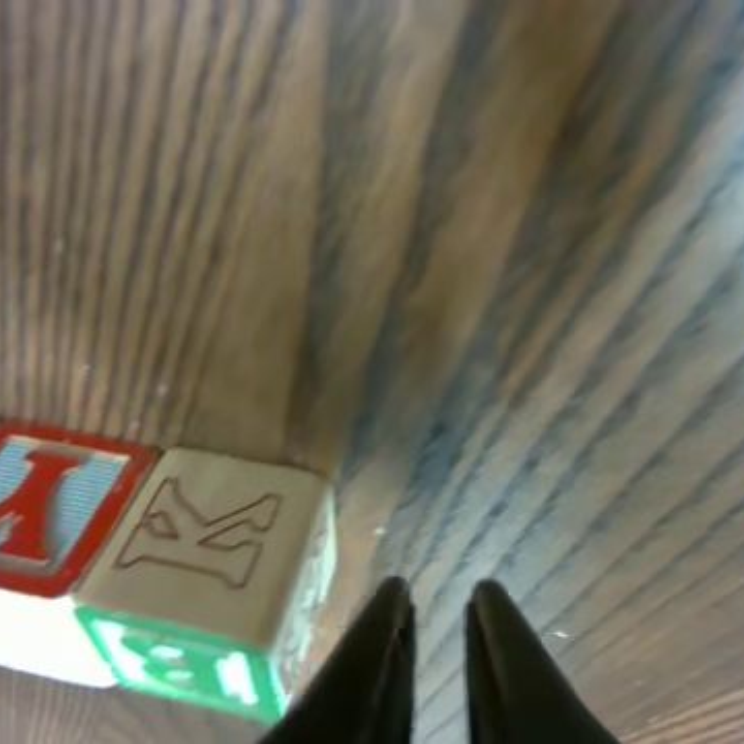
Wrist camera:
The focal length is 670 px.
Q: What distance separates the block at column 201, row 592 from the camera (millimetres)? A rough figure will do. Return JSON.
A: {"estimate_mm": 102}
Q: How wide is the block at column 201, row 592, for grasping purposes (millimetres)? A rough figure will do. Return JSON.
A: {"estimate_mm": 35}
